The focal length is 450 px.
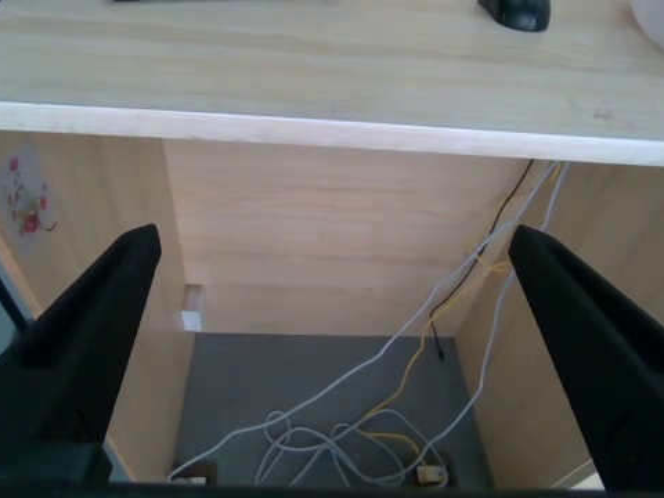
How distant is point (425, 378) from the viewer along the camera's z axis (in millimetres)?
1262

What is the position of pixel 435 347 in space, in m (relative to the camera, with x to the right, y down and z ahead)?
(0.290, 0.281, 1.326)

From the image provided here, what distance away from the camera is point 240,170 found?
90.4 cm

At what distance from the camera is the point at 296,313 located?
1.240 metres

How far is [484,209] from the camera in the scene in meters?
1.019

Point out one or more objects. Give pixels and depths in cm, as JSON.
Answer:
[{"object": "table", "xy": [277, 83], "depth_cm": 32.5}]

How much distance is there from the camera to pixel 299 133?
29.7 cm

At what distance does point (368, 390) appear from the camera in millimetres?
1222

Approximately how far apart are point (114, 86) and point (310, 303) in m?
0.950

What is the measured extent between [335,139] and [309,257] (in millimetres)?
800

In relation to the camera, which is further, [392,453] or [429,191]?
[392,453]

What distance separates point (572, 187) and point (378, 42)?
2.090 ft

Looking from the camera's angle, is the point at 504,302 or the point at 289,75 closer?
the point at 289,75

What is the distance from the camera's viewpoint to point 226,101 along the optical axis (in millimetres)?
300

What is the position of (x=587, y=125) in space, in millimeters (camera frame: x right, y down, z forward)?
(172, -83, 327)

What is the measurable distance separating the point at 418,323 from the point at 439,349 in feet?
0.338

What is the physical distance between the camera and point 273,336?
129.3cm

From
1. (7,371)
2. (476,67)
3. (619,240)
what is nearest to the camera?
(7,371)
